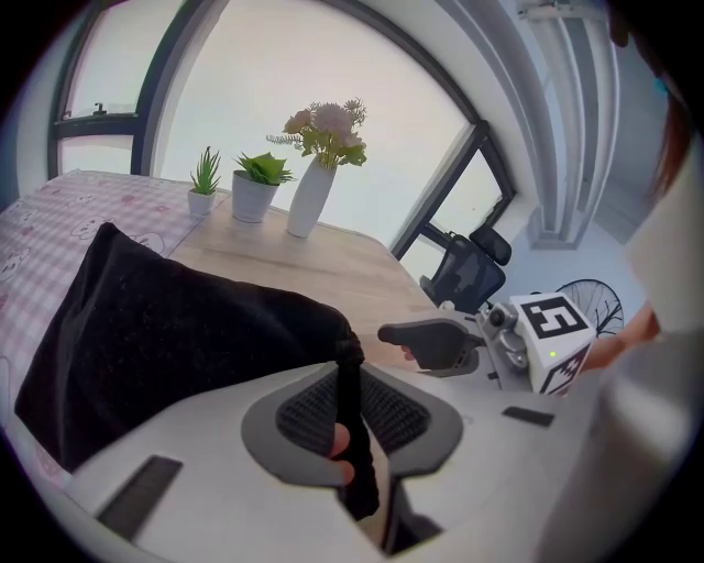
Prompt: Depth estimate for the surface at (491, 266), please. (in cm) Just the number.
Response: 101.2

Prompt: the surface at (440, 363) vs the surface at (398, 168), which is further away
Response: surface at (398, 168)

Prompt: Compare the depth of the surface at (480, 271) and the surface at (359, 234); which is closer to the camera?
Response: surface at (359, 234)

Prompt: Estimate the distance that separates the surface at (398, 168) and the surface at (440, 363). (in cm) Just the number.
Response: 109.3

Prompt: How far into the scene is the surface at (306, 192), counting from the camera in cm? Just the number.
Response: 33.8

